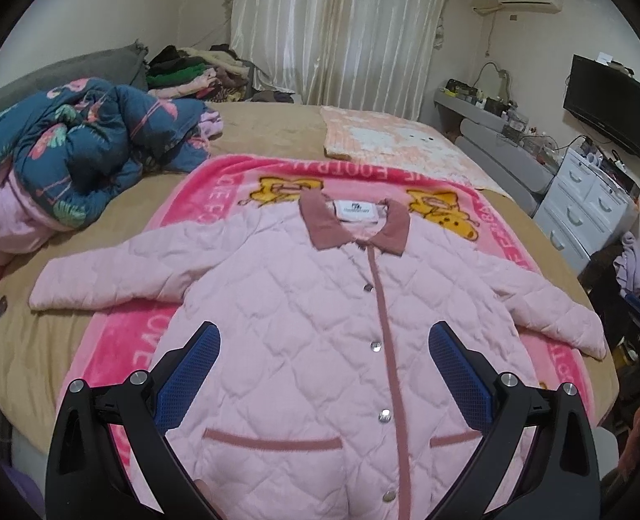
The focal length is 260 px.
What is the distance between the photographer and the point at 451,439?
214 mm

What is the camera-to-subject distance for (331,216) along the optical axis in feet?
1.570

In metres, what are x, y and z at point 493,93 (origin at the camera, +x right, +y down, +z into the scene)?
(1.788, -1.706, 1.760)

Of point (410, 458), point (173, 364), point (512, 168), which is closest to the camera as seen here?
point (173, 364)

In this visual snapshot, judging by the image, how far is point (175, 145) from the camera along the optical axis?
2.110 feet

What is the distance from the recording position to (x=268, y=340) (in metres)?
0.303

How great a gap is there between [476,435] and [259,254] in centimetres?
41.3

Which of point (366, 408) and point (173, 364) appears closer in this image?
point (173, 364)

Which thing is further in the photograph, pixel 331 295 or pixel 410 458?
pixel 331 295

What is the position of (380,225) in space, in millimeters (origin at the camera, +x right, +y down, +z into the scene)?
(124, -70, 511)

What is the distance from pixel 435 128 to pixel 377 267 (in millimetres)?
2890

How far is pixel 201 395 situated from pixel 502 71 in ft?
10.154

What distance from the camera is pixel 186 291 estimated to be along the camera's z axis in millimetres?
345

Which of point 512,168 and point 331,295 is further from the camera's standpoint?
point 512,168

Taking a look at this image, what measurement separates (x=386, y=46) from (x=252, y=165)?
2.409m

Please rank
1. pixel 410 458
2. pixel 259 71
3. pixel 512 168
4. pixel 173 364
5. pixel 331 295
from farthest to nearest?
pixel 259 71 → pixel 512 168 → pixel 331 295 → pixel 410 458 → pixel 173 364

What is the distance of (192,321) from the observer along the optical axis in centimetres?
30.1

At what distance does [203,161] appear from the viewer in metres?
0.705

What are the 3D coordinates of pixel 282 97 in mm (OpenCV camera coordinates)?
(-357, -1538, 2056)

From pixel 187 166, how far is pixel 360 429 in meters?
0.789

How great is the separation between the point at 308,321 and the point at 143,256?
1.016ft

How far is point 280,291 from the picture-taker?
36.2cm

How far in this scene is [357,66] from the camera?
2.036 m
